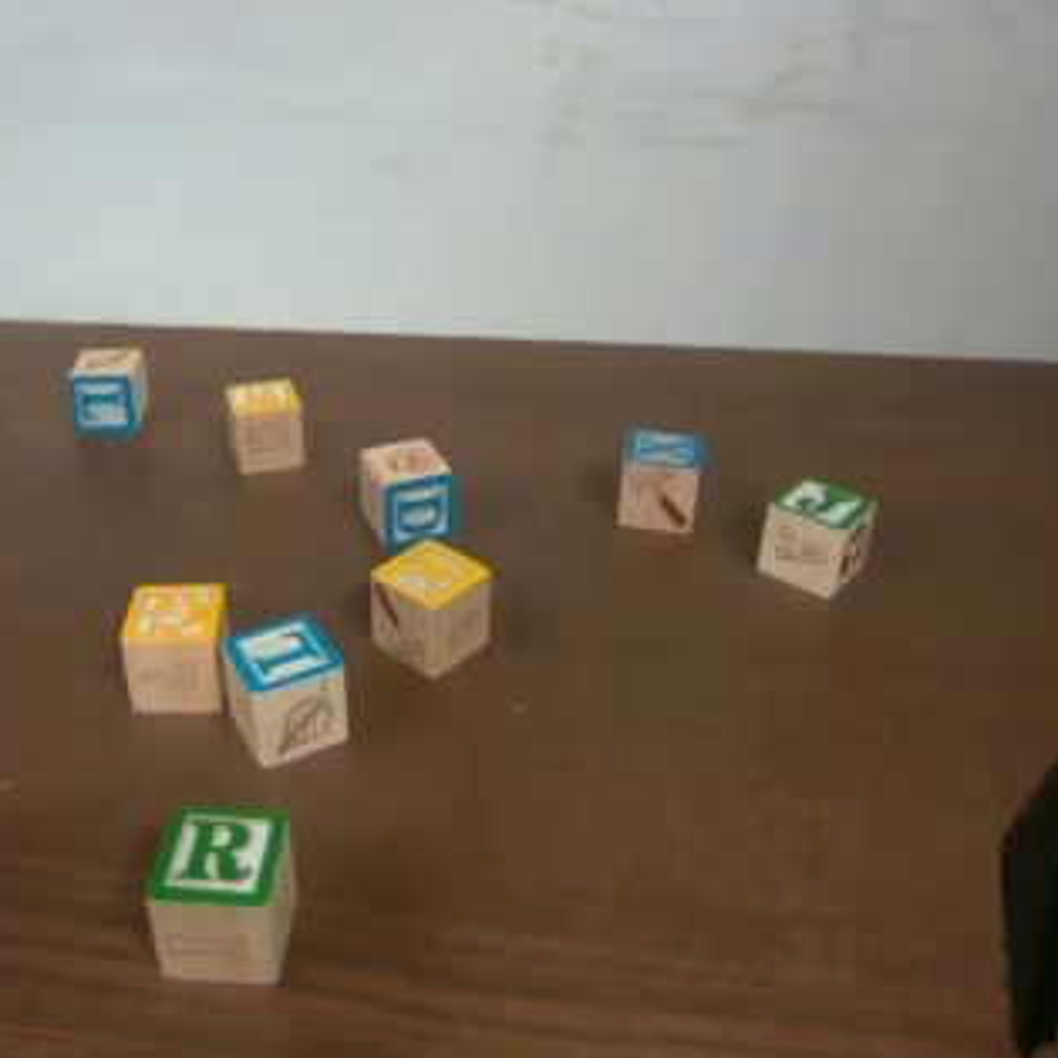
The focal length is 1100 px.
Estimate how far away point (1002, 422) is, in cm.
52.8
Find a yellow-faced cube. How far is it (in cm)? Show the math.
Pixel: (176, 611)
Opposite edges: (173, 587), (173, 712)
Size in the image = 712 − 587 = 125 px
Actual size ≈ 4.1 cm
Distance from the camera = focal length × actual size ÷ size in the image = 1100 × 4.1 ÷ 125 = 36.1 cm
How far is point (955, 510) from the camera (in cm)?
46.2
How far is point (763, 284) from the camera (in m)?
0.592
